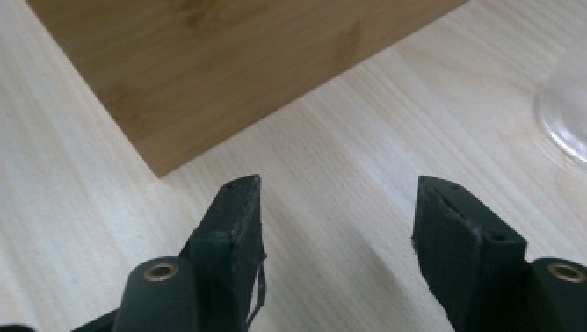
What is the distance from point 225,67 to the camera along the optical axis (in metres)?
0.114

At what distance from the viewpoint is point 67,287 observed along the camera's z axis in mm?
117

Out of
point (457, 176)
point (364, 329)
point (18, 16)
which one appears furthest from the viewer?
point (18, 16)

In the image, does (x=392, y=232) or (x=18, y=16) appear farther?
(x=18, y=16)

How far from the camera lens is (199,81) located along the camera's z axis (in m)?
0.112

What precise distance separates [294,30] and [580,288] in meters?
0.099

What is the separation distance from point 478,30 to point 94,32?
15.4cm

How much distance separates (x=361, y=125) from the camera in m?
0.144

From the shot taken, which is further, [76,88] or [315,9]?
[76,88]

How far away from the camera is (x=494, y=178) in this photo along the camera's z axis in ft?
0.436

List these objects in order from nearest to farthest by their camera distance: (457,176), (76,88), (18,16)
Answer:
1. (457,176)
2. (76,88)
3. (18,16)

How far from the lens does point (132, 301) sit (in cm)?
5.7

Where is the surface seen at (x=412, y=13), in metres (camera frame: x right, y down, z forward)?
(0.048, -0.062, 0.155)

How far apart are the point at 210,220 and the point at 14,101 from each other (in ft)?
0.414

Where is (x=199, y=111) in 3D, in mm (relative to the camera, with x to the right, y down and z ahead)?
(-29, -17, 121)

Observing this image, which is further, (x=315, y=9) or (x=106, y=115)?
(x=106, y=115)

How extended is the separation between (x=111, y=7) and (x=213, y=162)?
2.57 inches

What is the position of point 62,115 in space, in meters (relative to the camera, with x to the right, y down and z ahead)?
(-0.088, -0.019, 0.149)

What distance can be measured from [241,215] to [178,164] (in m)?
0.067

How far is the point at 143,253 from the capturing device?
0.400ft

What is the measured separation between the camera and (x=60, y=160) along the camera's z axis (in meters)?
0.139

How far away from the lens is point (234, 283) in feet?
0.223

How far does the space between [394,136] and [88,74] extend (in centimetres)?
10.0
